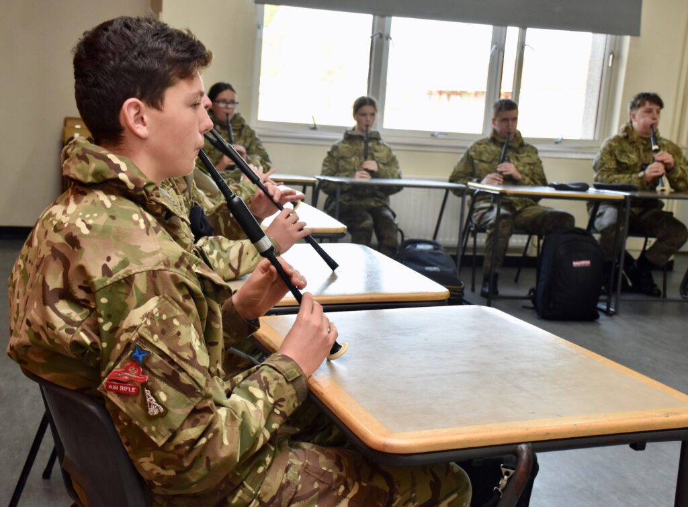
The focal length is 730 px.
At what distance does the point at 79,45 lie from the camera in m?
0.93

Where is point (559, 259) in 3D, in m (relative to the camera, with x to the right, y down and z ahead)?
(1.23, 0.03, 4.15)

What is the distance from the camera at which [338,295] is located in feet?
5.20

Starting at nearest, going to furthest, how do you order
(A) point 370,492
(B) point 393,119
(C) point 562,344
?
(A) point 370,492
(C) point 562,344
(B) point 393,119

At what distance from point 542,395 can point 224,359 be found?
0.72 meters

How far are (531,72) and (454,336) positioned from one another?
4.89m

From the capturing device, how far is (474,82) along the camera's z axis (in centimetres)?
571

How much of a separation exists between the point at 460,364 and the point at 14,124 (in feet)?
16.2

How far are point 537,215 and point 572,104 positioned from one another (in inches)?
66.2

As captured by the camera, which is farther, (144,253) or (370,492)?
(370,492)

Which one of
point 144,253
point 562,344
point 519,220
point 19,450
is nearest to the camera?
point 144,253

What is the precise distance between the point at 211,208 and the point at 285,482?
148 cm

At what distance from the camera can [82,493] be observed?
0.99 metres

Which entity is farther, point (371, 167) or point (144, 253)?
point (371, 167)

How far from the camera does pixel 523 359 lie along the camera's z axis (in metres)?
1.20

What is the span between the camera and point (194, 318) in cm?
86

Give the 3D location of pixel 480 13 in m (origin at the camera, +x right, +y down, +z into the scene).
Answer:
(1.00, -1.77, 5.38)

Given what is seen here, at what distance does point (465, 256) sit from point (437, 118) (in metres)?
1.11

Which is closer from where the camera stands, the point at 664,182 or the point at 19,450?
the point at 19,450

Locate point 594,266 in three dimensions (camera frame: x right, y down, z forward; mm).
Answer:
(1439, 77, 4184)

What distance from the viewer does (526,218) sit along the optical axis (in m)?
4.77

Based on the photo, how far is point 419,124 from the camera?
573 centimetres

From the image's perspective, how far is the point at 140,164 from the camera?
3.09 feet
